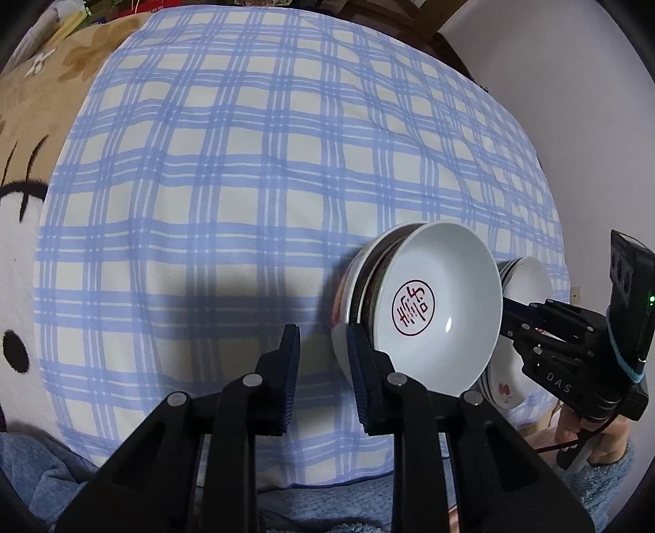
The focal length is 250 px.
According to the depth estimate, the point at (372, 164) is 21.3cm from the camera.
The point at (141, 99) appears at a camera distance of 14.6cm.
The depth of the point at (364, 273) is 12.7cm.
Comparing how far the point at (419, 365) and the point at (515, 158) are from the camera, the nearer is the point at (419, 365).
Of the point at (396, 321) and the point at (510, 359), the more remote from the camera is the point at (510, 359).
